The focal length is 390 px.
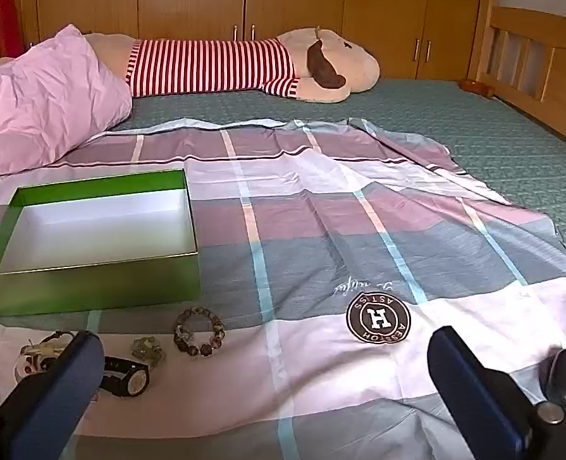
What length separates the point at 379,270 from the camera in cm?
53.1

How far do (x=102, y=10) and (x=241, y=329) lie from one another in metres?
1.252

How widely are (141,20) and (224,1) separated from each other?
0.995 ft

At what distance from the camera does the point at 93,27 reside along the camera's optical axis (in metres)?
1.128

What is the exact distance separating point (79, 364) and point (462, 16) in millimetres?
1885

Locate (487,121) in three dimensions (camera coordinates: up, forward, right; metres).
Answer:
(0.371, 1.181, 0.714)

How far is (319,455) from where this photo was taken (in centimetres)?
31.4

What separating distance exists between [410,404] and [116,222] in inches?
19.18

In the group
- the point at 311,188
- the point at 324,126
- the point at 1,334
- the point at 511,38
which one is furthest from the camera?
the point at 511,38

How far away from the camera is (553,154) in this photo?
3.325 feet

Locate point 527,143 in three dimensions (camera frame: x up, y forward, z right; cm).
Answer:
(27.3, 105.8, 79.1)

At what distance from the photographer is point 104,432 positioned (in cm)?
30.8

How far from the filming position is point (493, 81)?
147.7 centimetres

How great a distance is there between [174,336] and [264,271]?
0.155 m

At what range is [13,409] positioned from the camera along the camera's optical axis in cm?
6.5

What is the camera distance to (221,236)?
57.1cm

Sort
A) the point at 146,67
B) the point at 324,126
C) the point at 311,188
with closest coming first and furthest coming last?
1. the point at 311,188
2. the point at 324,126
3. the point at 146,67

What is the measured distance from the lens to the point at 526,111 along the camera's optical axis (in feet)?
4.316

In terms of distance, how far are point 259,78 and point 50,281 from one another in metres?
0.951

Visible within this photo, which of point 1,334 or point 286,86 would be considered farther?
point 286,86

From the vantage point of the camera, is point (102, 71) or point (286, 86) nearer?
point (102, 71)

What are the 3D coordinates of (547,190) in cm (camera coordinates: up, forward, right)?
(9.2, 79.8, 65.4)

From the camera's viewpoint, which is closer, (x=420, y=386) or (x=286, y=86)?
(x=420, y=386)
